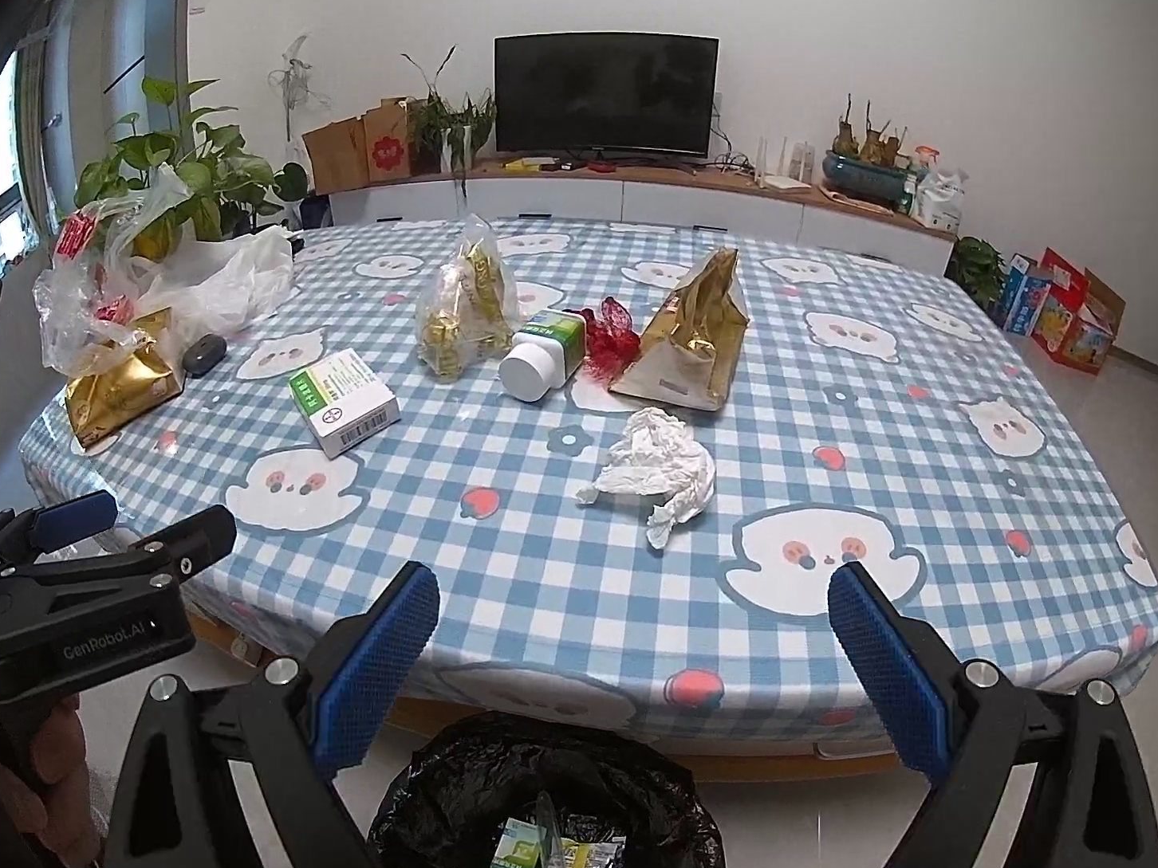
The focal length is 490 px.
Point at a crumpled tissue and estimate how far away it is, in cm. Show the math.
Location: (659, 473)
Edges: (610, 448), (700, 513)
Span in pixels = sqrt((700 - 610)^2 + (513 - 448)^2) = 111 px
Real span ≈ 6.2 cm
Distance = focal length * real span / span in pixels = 490 * 6.2 / 111 = 27.4 cm
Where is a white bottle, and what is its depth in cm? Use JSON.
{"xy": [543, 365], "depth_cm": 32.2}
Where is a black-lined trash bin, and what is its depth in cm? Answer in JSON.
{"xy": [483, 808], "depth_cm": 39.9}
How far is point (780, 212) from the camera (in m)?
1.397
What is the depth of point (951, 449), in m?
0.333
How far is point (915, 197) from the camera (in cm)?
135.2
